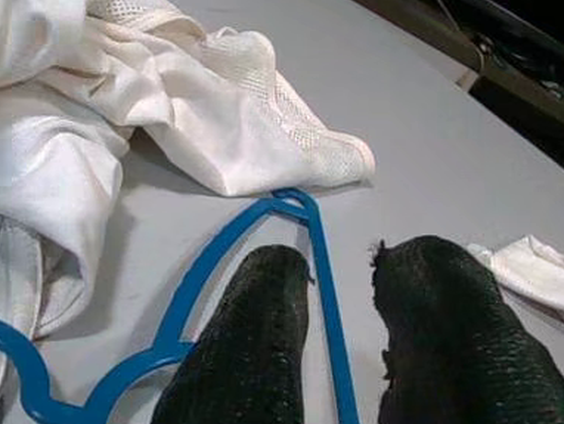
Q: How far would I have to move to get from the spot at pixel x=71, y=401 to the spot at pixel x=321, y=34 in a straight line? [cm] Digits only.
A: 46
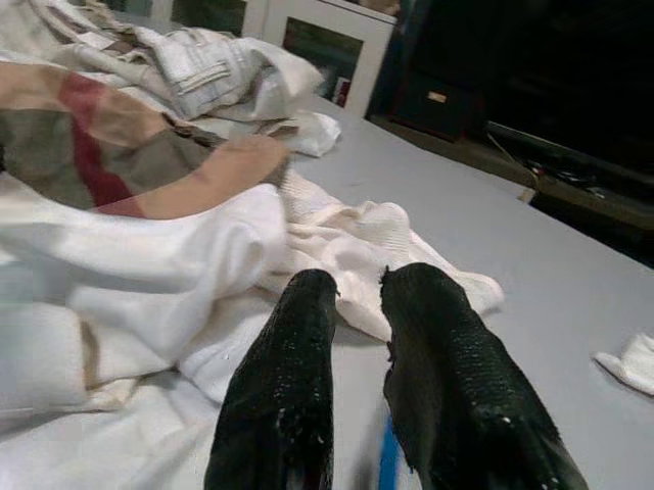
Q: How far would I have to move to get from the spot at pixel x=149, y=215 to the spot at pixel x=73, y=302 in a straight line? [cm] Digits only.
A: 5
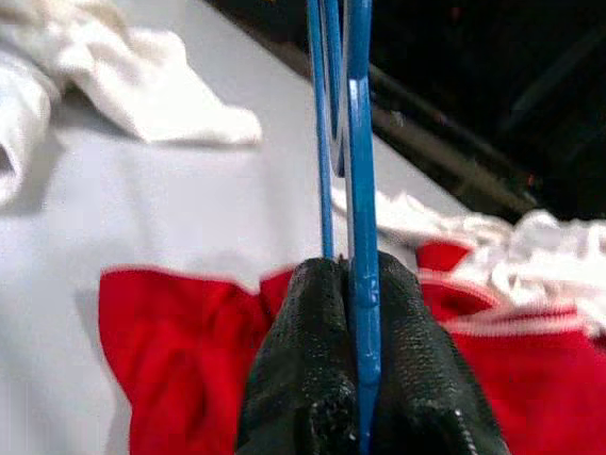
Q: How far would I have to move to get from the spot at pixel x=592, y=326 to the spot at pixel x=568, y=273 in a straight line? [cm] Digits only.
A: 3
